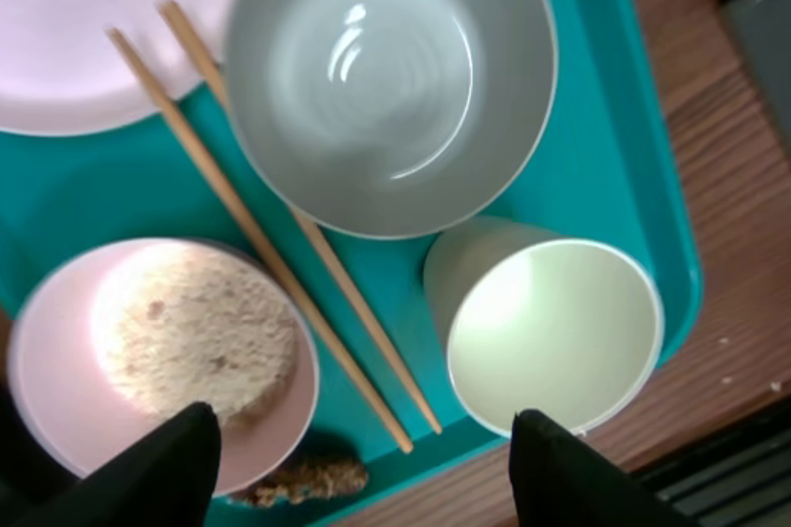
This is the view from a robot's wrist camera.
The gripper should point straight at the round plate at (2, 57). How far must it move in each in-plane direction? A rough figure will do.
0.15 meters to the left, 0.06 meters up

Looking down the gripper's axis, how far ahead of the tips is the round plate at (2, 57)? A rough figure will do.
0.14 meters

